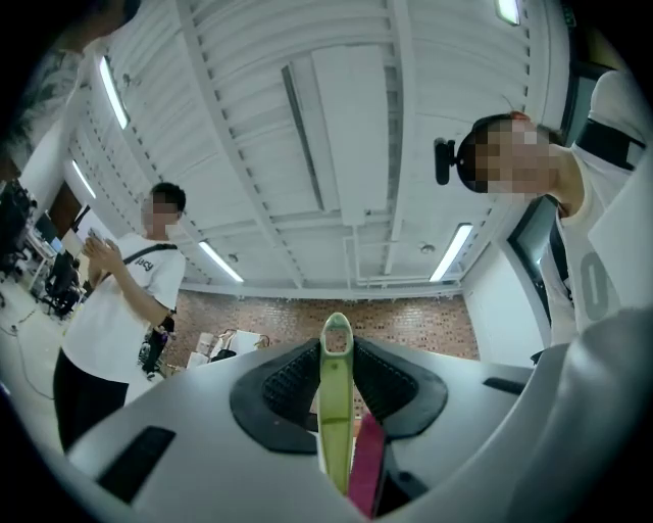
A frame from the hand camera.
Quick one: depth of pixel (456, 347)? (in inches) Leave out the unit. 80.7
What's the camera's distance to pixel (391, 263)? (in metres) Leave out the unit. 2.449
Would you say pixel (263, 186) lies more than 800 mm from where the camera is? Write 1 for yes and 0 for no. 1
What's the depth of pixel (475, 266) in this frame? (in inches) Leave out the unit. 88.3
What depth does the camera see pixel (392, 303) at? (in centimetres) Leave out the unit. 285.1
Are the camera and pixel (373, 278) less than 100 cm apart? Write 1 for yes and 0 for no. 0
